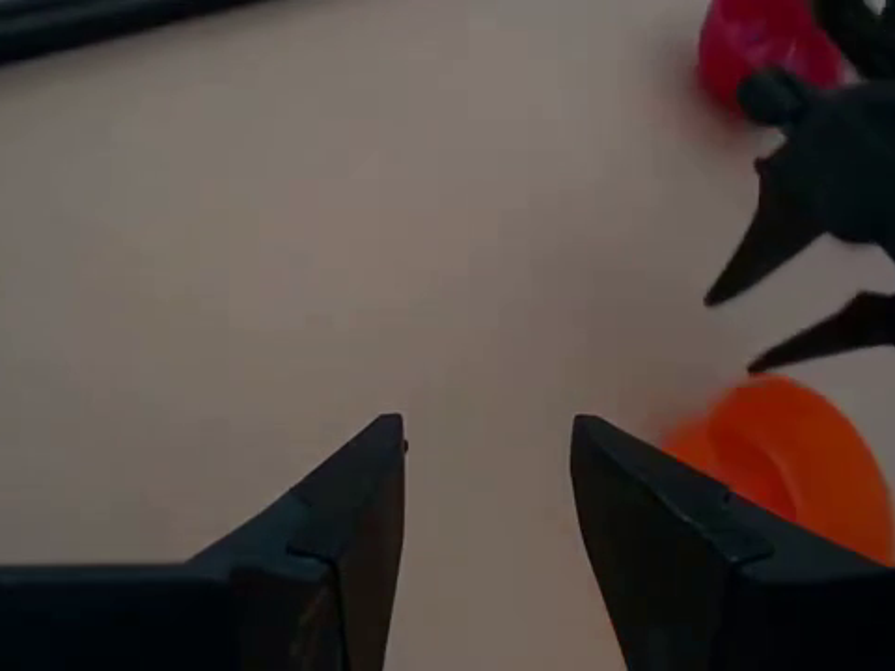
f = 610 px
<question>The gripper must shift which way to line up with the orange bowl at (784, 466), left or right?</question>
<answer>Right</answer>
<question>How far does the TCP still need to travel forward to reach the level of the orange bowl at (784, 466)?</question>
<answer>Approximately 0.168 m</answer>
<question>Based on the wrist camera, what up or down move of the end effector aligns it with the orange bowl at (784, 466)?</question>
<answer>0.108 m down</answer>
